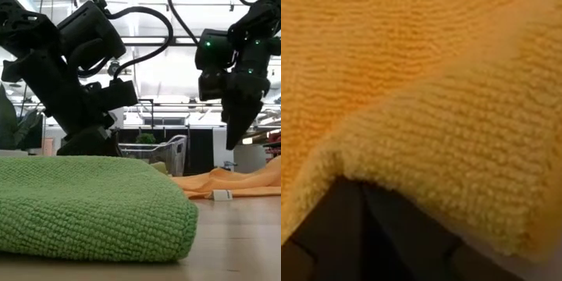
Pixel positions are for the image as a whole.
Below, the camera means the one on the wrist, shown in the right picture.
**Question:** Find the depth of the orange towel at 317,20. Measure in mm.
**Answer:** 131 mm

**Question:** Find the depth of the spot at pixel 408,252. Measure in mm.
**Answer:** 74 mm

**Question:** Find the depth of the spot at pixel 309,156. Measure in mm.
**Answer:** 115 mm

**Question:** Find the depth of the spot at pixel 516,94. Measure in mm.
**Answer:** 107 mm

